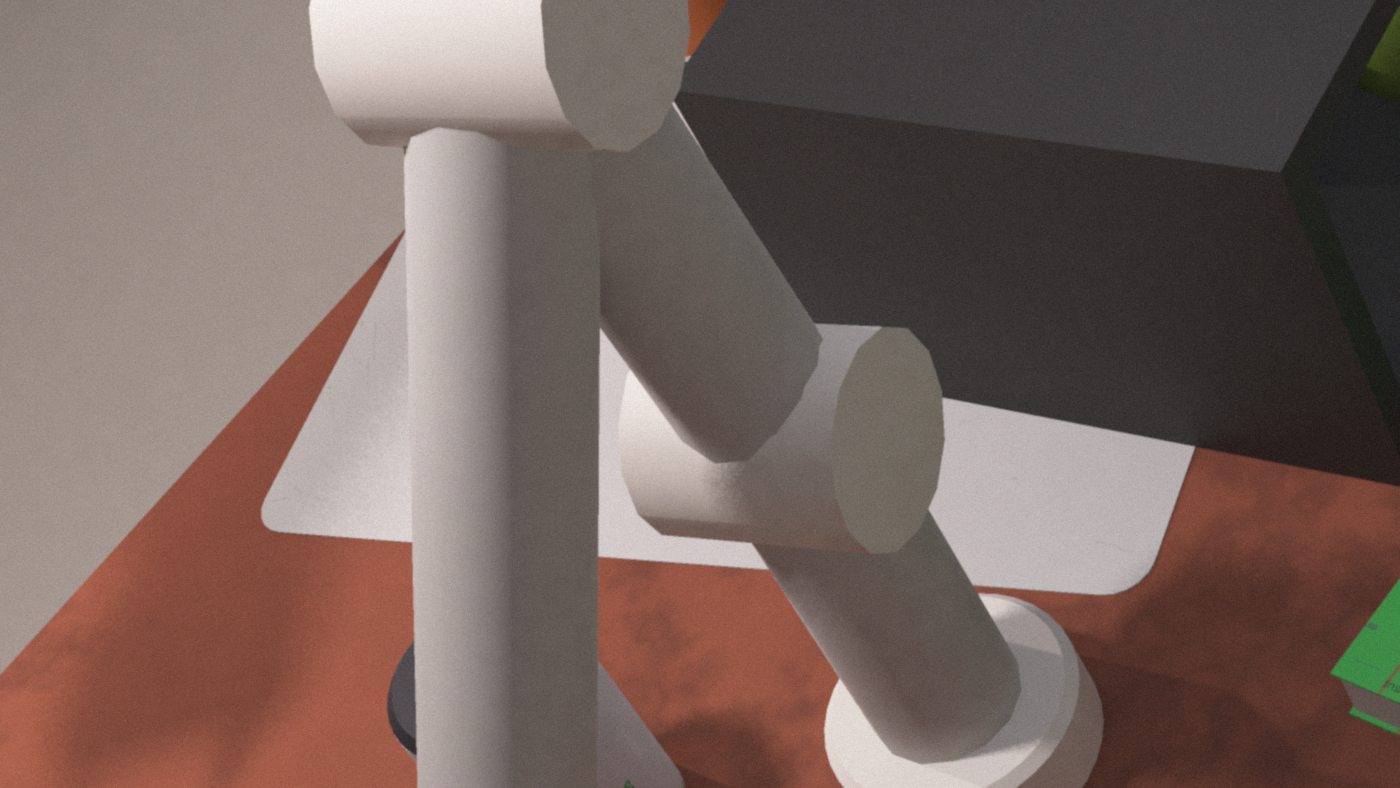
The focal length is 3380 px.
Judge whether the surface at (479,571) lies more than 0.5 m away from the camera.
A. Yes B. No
A

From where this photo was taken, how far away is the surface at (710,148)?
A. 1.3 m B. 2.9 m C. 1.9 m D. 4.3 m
A

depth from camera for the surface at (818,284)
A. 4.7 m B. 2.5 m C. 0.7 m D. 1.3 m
D

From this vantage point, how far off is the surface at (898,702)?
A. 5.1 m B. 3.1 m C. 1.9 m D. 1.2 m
D

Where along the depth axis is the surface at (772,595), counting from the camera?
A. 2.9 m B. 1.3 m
B

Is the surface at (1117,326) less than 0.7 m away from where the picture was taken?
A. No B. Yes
A

